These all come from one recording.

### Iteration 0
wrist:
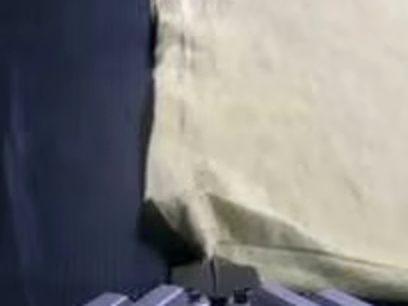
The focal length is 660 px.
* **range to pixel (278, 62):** 34.9 cm
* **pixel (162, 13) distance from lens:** 37.2 cm

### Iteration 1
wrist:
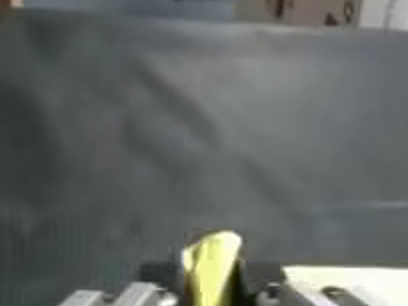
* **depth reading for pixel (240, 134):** 29.5 cm
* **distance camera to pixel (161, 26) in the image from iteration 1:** 36.5 cm

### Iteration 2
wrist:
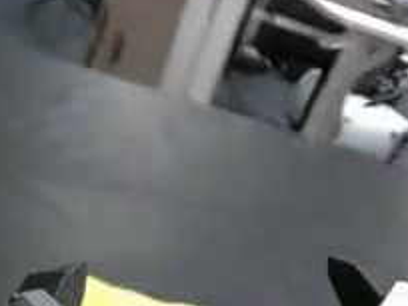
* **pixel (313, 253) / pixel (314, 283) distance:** 3.5 cm
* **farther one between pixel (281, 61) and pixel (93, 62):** pixel (281, 61)
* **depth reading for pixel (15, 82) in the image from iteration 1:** 30.9 cm
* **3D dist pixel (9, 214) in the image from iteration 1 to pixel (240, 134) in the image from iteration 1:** 10.8 cm
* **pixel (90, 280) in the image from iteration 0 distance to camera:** 22.3 cm
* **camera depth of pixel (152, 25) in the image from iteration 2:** 133.6 cm
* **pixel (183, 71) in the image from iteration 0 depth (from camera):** 32.7 cm
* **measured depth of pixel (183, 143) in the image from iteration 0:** 28.2 cm
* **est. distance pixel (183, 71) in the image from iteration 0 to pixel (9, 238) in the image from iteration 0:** 13.2 cm
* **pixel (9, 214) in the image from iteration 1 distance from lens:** 24.2 cm
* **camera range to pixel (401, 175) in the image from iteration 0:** 29.0 cm
